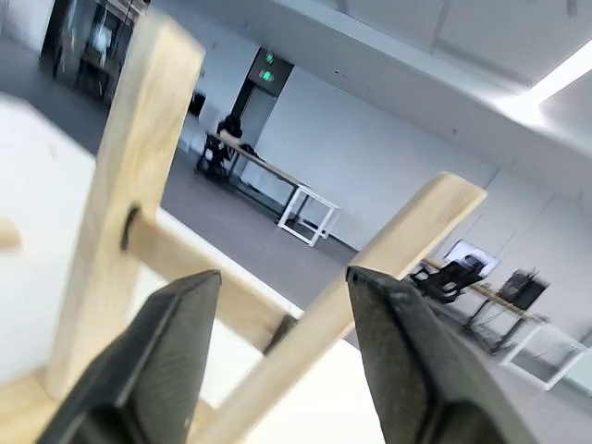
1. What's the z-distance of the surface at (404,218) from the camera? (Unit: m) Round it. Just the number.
0.13
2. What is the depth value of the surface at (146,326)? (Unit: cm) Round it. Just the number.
6
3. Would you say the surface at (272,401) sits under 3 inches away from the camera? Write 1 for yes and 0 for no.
0
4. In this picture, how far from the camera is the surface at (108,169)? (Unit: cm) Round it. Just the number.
14
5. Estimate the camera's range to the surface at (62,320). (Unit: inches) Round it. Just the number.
7
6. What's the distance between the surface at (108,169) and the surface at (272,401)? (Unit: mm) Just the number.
139
